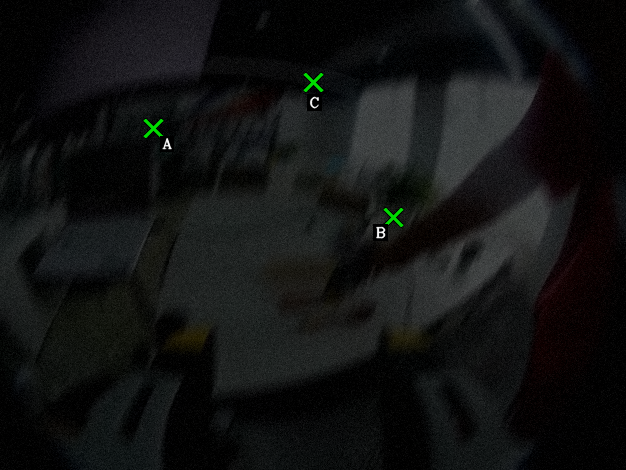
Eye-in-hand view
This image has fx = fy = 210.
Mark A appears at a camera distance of 363 cm.
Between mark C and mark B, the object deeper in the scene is mark C.
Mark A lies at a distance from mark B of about 564 cm.
